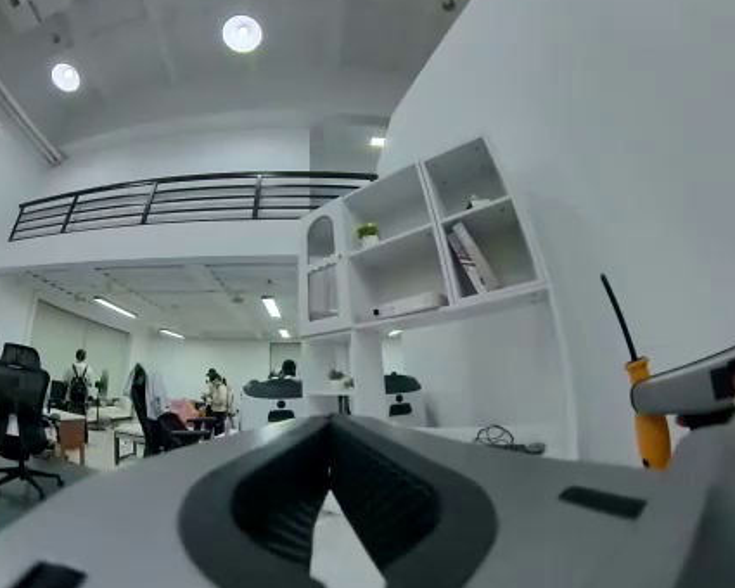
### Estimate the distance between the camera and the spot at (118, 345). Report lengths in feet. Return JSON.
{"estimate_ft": 14.3}

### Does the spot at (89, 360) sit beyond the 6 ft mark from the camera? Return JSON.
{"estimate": true}

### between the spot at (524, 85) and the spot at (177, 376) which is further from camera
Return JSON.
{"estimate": "spot at (177, 376)"}

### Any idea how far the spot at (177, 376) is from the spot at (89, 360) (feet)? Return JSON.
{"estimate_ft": 6.9}

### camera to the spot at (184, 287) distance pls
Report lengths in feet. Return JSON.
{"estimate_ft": 12.3}

